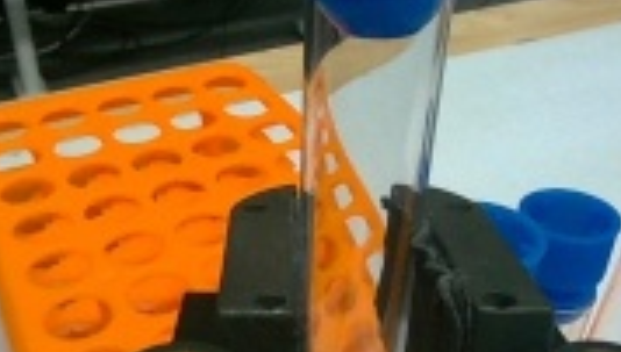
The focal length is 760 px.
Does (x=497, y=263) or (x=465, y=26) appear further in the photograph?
(x=465, y=26)

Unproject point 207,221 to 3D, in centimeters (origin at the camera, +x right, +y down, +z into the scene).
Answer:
(-3.3, 1.5, 24.0)

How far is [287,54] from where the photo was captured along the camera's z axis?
0.51m

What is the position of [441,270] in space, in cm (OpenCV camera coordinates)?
(1.4, 1.0, 8.0)

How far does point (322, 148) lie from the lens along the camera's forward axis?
6.9cm

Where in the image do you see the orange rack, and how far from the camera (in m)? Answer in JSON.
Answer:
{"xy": [102, 207], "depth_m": 0.246}

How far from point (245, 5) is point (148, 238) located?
2.06 metres

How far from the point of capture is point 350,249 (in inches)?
2.91

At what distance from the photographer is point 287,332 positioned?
76mm

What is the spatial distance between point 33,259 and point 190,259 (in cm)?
4.6

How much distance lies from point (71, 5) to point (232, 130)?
1949mm

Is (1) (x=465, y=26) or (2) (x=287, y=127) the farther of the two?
(1) (x=465, y=26)

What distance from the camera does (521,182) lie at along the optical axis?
0.35 meters

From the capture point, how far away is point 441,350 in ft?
0.26

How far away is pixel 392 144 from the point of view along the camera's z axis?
0.07 m

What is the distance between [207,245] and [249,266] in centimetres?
14.5

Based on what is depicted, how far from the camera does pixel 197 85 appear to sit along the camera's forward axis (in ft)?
1.04

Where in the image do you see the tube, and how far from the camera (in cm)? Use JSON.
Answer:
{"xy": [371, 158], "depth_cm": 6.8}

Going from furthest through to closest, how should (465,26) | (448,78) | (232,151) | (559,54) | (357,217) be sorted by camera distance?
(465,26), (559,54), (448,78), (232,151), (357,217)
